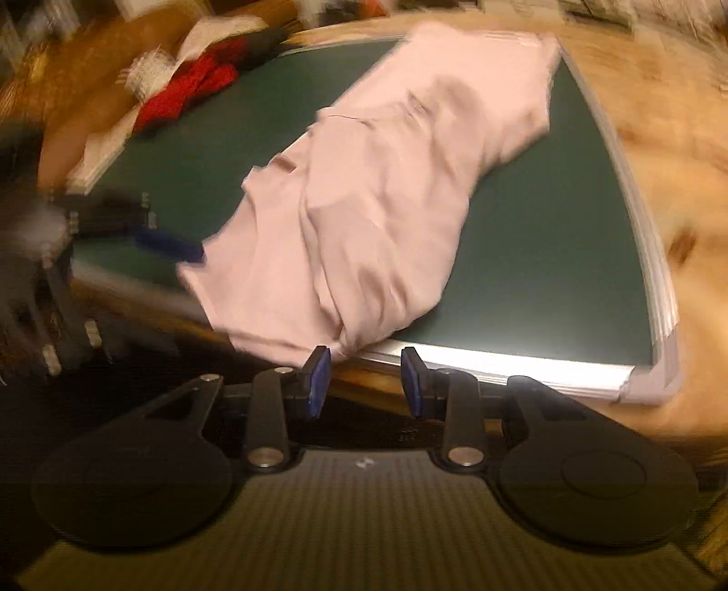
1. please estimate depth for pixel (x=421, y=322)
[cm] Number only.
18.0
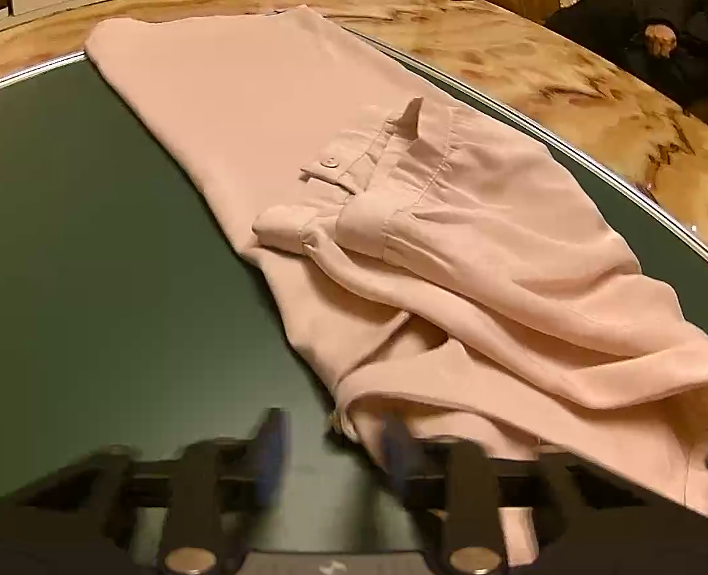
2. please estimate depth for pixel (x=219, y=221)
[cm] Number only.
22.9
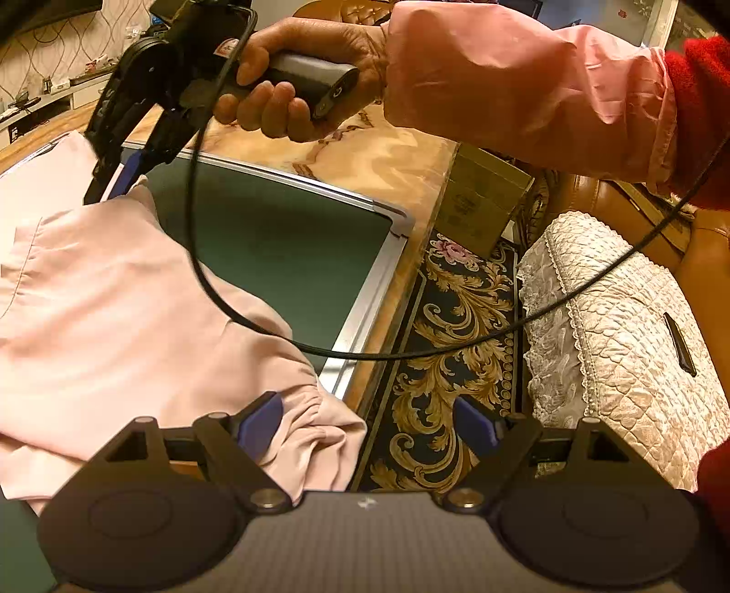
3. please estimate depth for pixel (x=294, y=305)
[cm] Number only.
20.2
